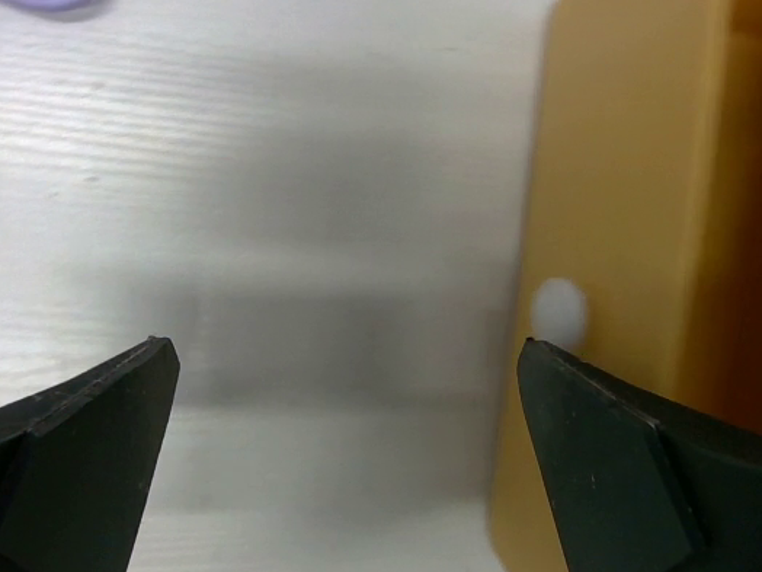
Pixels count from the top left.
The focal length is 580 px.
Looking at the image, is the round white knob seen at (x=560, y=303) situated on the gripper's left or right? right
